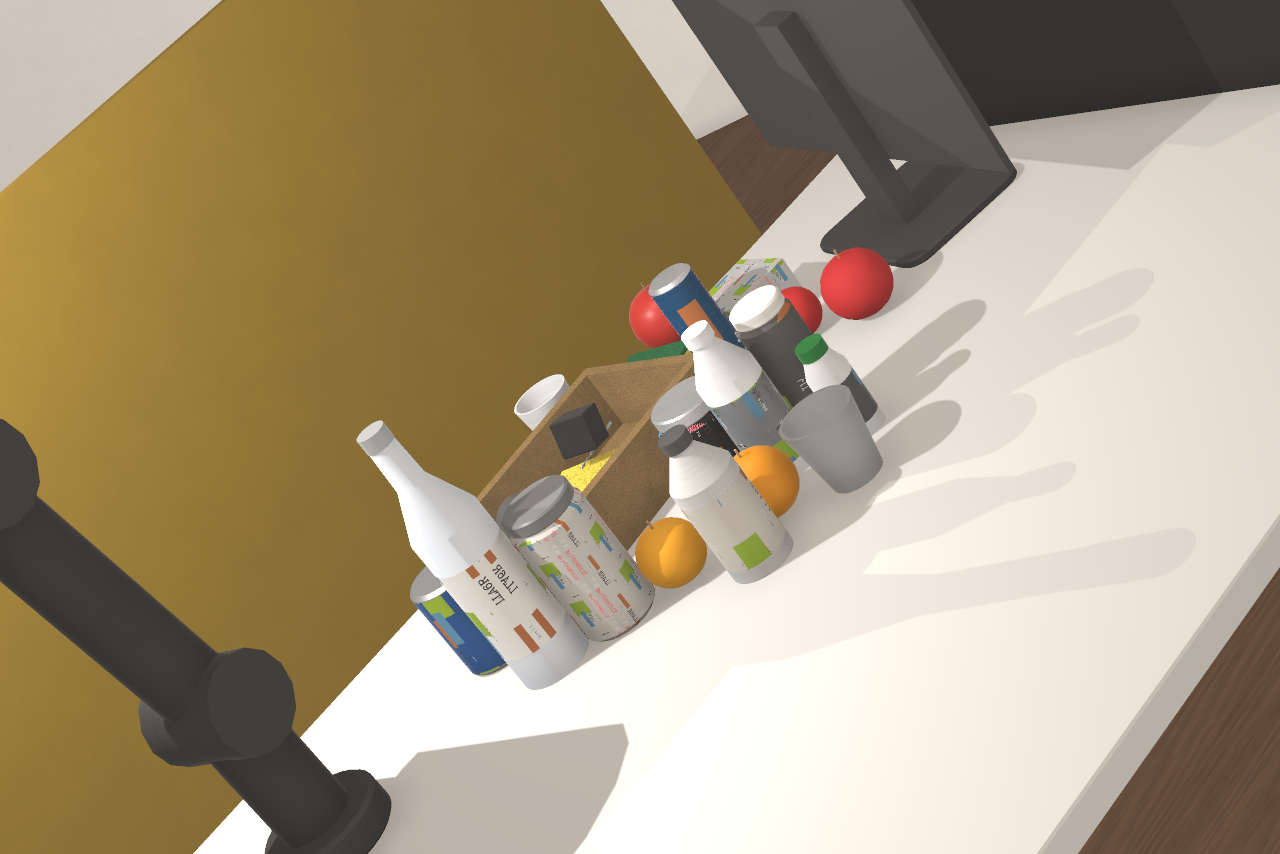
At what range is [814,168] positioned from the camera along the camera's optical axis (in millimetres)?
4718

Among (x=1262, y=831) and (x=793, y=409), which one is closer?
(x=793, y=409)

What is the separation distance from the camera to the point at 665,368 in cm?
238.5

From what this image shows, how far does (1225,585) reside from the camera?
1.654 meters

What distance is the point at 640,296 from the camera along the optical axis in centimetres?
257.8

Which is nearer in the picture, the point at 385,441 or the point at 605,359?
the point at 385,441

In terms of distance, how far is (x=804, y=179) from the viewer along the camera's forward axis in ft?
15.428

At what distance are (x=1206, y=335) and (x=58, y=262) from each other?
128.8 cm

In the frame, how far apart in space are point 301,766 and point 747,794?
486 mm

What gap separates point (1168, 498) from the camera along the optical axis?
1.784 meters

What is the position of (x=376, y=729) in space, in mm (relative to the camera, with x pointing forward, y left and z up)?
(2283, 267, -307)

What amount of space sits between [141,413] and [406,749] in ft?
1.992

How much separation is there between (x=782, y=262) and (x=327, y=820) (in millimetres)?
795

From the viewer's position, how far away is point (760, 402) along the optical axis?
2148 mm

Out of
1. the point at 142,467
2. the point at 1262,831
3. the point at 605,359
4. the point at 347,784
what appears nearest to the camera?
the point at 347,784

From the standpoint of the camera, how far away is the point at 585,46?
115.18 inches

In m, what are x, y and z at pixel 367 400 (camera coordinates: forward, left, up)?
(2.750, 0.333, 0.032)
